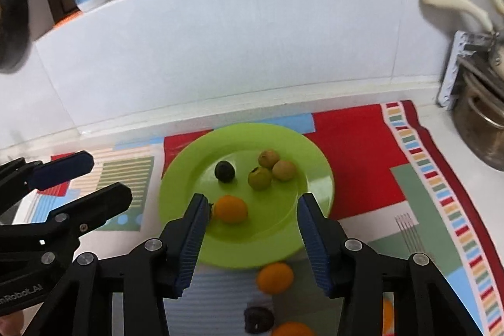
How broad is the green fruit at (258, 179)? [centimetres] Round it.

Looks like 3 cm.

Depth reading at the orange fruit at (273, 279)? [centimetres] Round it.

19 cm from the camera.

